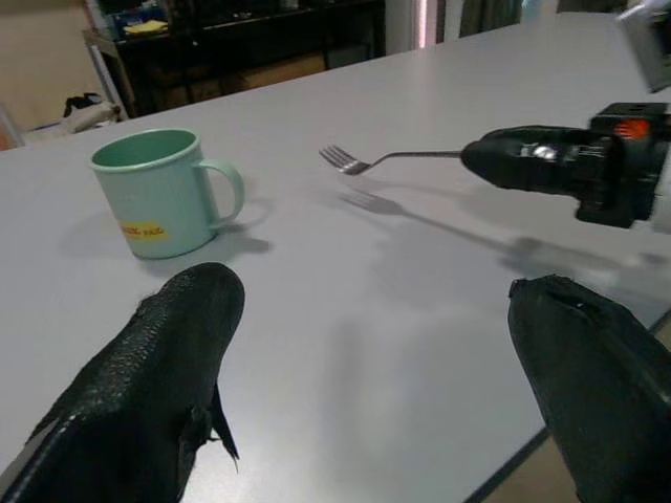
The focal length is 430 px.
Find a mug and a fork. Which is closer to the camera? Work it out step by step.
Mug: pixel (152, 177), depth ≈ 28.7 cm
Fork: pixel (348, 165), depth ≈ 38.4 cm
Compare the depths: 28.7 < 38.4
Answer: mug
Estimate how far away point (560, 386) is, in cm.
7.9
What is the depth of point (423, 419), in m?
0.20
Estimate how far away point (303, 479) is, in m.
0.19
